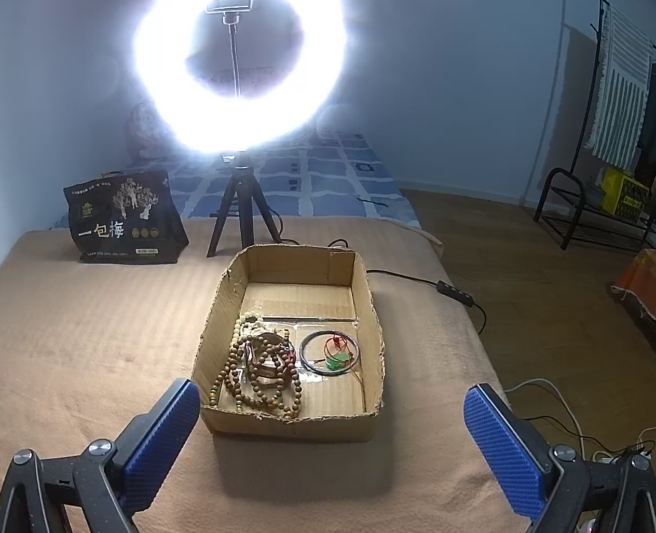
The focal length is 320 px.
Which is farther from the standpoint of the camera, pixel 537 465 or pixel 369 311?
pixel 369 311

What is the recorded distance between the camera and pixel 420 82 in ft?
4.85

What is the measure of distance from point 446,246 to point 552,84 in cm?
138.7

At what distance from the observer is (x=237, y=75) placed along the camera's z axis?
0.36 m

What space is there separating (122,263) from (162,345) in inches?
9.53

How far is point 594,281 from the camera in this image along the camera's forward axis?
1.19 m

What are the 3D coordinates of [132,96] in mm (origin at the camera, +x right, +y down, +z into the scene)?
(-809, -725, 1014)

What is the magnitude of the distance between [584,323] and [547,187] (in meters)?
0.94

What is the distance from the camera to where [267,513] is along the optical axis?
21.6 cm

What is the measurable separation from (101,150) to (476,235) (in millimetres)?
1658

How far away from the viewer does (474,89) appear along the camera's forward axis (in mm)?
1476

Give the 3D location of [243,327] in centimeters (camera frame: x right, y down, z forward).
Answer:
(-10.9, 7.7, 39.7)

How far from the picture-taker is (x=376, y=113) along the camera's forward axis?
1.59 m

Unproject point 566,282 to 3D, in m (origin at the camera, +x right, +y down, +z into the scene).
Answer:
(1.090, 0.053, 1.160)

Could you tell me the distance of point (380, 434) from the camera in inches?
11.47

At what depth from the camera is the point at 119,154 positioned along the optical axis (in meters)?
1.01

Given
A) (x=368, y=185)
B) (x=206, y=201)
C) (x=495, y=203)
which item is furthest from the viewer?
(x=495, y=203)

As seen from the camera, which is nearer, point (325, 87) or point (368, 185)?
point (325, 87)

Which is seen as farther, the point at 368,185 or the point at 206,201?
the point at 368,185

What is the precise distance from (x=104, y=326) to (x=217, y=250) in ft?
0.80

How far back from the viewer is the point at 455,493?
23.3cm

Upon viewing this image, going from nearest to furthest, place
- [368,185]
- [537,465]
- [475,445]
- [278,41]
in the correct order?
[537,465]
[475,445]
[368,185]
[278,41]

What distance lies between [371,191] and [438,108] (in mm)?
1096
